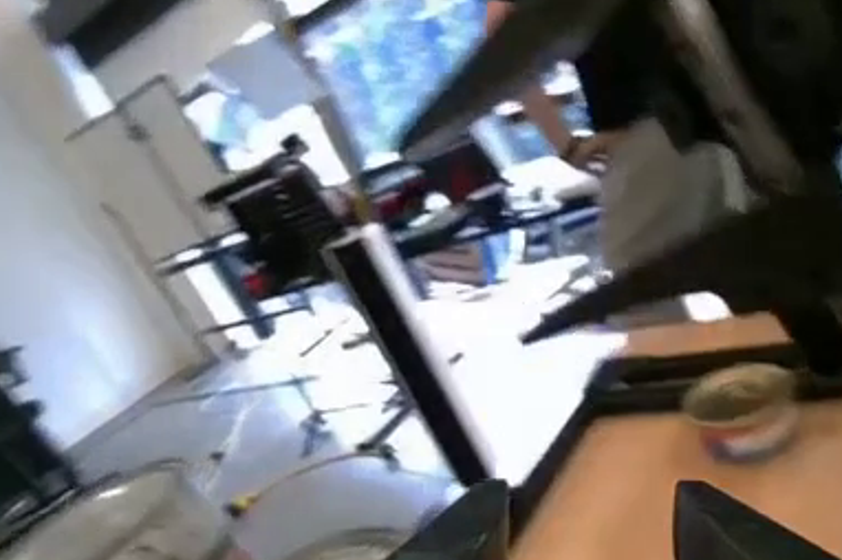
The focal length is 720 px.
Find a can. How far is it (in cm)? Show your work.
Pixel: (739, 402)
Edges: (684, 413), (796, 413)
Size in pixels = 796 − 684 = 112 px
Physical size ≈ 8.7 cm
Distance = focal length × physical size ÷ size in pixels = 720 × 8.7 ÷ 112 = 55.9 cm
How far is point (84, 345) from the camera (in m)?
4.291
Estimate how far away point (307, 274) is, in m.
2.485
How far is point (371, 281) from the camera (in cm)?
200.5
